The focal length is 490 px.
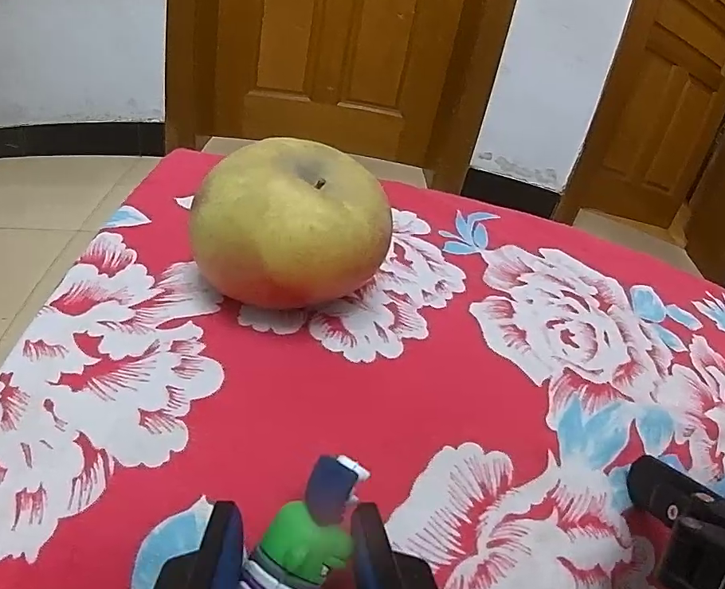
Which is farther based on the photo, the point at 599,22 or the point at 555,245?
the point at 599,22

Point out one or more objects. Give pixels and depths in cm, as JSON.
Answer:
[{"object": "green figurine", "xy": [300, 558], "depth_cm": 10.6}]

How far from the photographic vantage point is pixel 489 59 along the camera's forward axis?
52.37 inches

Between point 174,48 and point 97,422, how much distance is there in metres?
1.488

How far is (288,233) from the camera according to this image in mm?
161

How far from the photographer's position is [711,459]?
0.611ft

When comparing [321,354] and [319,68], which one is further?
[319,68]

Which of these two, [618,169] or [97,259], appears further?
[618,169]

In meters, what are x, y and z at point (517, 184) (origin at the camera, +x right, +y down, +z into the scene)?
(0.528, -0.389, 1.594)

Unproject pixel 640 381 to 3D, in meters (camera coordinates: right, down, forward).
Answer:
(0.142, 0.037, 0.216)

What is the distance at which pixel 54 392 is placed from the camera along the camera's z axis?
5.68 inches

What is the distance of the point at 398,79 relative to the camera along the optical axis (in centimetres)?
157.1

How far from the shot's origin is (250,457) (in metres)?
0.143

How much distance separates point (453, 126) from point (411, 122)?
21.3 cm

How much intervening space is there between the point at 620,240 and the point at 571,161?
0.452 meters

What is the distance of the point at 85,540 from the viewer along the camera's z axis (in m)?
0.108

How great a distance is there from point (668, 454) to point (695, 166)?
2315 mm

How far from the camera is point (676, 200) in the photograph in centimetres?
196.6
